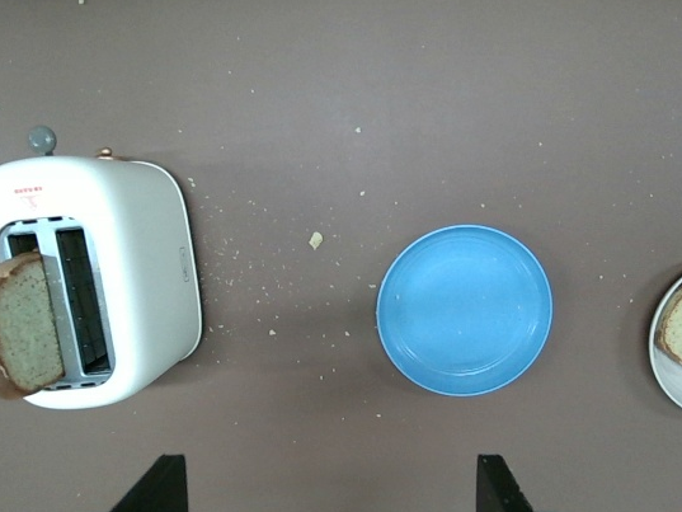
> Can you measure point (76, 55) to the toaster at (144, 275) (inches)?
approximately 11.4 in
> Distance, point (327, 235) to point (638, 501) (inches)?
approximately 20.2 in
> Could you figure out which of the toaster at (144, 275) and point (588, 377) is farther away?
point (588, 377)
